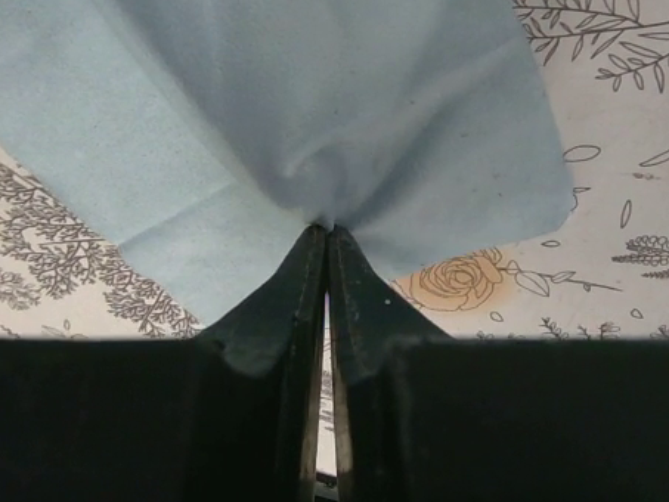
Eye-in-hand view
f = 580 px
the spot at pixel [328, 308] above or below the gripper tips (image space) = below
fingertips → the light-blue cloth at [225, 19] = 6.1 cm
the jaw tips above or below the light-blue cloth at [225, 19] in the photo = below
